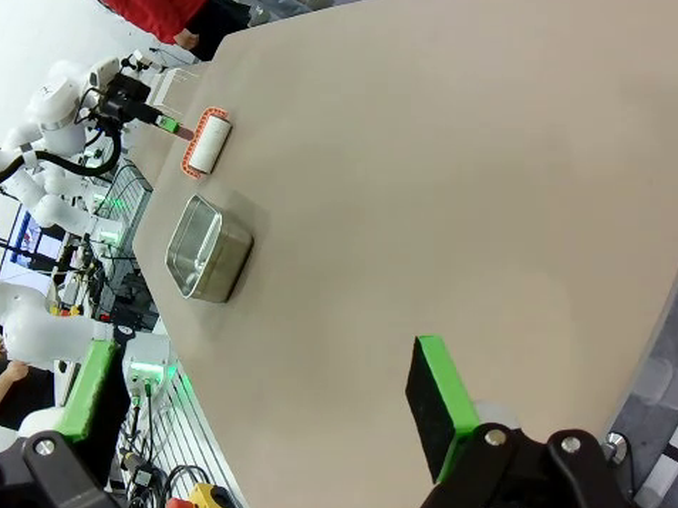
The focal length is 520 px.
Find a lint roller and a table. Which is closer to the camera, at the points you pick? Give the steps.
Lint roller: at (205, 141), depth ≈ 92.5 cm
Table: at (458, 150), depth ≈ 42.6 cm
Comparison: 42.6 < 92.5
Closer: table
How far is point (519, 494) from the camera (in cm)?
8.9
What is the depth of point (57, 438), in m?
0.093
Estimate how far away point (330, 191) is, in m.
0.582
